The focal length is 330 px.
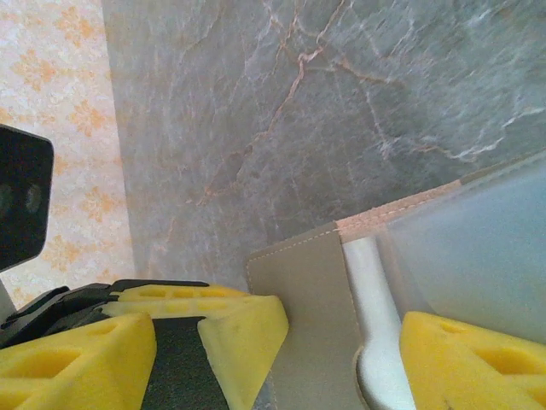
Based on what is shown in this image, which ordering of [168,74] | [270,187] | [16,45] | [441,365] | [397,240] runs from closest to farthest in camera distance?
1. [441,365]
2. [397,240]
3. [270,187]
4. [168,74]
5. [16,45]

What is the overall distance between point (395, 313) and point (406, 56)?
0.244ft

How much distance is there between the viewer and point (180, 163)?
274mm

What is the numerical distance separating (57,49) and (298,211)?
1.826ft

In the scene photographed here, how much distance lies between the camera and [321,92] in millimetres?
126

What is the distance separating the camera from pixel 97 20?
1.756ft

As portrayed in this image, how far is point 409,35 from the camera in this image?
0.093 meters

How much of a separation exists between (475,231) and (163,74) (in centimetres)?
27.6

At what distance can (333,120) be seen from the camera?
0.403 feet

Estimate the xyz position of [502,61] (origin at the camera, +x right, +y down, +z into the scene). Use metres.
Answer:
(0.052, -0.032, 0.076)

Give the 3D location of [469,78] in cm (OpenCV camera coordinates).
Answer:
(4.8, -3.1, 8.2)

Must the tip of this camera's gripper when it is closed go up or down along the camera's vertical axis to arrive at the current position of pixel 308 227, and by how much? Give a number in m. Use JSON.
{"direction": "up", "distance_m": 0.024}

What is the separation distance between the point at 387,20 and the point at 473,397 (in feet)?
0.321

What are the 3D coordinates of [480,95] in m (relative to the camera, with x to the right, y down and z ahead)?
(0.050, -0.026, 0.080)

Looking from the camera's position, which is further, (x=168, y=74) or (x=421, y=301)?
(x=168, y=74)

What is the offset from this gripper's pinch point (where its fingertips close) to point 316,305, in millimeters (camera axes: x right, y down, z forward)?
(14, 2, 28)

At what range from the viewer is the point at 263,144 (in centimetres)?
16.5

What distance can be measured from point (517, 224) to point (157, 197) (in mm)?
330

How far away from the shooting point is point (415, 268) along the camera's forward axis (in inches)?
3.63

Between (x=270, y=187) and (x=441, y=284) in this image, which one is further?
(x=270, y=187)

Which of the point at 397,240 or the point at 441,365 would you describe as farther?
the point at 397,240

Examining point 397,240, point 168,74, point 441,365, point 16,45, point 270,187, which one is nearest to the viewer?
point 441,365

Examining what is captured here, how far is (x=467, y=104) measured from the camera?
0.083 metres

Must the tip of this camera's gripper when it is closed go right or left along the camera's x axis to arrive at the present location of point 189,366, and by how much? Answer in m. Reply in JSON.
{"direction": "left", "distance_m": 0.026}

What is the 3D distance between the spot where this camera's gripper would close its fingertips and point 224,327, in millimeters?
20

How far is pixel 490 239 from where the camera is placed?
7.7 cm
